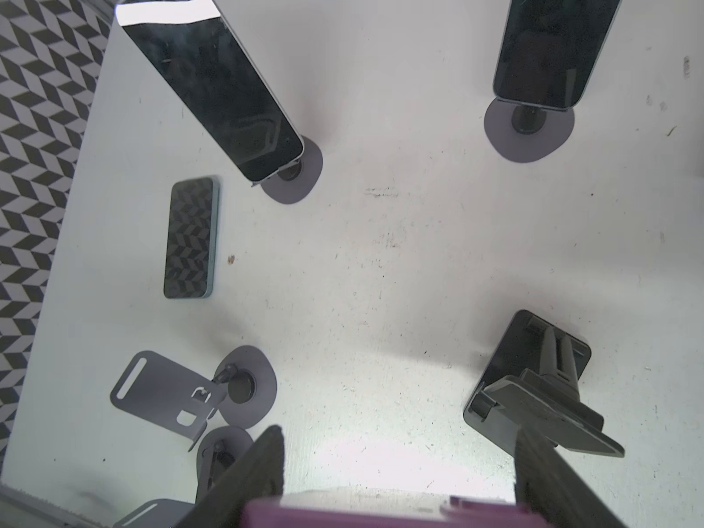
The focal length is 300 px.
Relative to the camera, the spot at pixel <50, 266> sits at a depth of 53.1 centimetres.
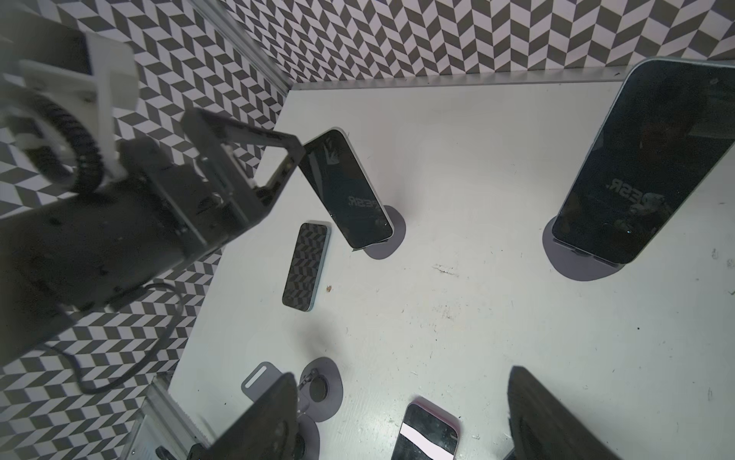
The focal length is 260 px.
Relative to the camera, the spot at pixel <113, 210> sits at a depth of 14.3 centimetres.
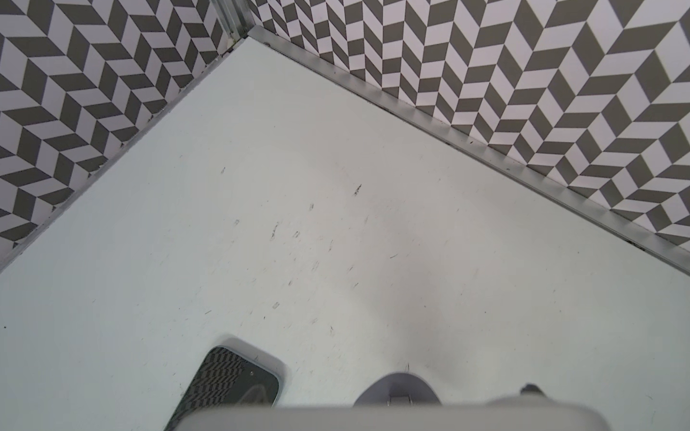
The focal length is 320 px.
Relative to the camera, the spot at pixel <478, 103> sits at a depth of 34.4 centimetres.
